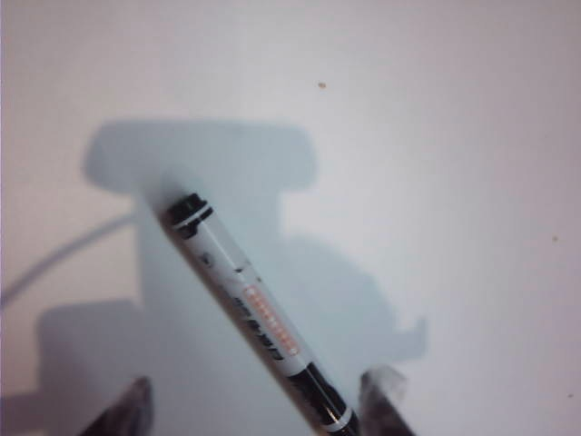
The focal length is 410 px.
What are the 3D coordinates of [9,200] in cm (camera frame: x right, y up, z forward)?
(-9.6, 0.5, 13.8)

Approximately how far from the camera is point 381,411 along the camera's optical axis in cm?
8.3

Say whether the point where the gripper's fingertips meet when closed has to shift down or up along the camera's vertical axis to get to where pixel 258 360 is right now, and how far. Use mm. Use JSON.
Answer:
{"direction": "down", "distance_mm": 23}

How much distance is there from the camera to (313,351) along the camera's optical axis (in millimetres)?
183

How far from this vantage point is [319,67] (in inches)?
6.80

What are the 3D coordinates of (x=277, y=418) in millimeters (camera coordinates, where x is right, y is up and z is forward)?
(-8, -87, 180)

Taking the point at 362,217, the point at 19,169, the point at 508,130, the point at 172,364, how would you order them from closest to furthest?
1. the point at 19,169
2. the point at 172,364
3. the point at 362,217
4. the point at 508,130

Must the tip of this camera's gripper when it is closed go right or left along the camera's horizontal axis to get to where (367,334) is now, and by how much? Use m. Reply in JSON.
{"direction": "right", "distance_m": 0.042}

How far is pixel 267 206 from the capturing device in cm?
17.0

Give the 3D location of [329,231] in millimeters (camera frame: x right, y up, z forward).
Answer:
(15, -6, 181)

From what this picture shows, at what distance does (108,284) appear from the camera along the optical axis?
151 millimetres

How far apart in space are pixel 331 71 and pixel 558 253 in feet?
0.539

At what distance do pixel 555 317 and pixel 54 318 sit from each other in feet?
0.816

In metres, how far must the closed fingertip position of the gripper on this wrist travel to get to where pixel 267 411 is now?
0.094

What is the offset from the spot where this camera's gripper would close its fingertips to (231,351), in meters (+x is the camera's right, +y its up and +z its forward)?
(-0.017, -0.018, 0.074)

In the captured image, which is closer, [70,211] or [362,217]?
[70,211]

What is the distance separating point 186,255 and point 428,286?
0.116 m

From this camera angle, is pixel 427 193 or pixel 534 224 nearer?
pixel 427 193

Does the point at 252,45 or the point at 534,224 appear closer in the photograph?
the point at 252,45

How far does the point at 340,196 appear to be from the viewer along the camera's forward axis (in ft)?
0.594

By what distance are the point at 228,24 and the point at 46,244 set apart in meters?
0.104

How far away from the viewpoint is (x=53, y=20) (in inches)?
5.45

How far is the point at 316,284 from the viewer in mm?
181

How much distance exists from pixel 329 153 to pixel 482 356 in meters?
0.137

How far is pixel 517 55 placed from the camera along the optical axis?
0.687ft

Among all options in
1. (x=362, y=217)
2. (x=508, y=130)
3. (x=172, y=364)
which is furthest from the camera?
(x=508, y=130)

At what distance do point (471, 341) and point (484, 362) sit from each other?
0.63 inches
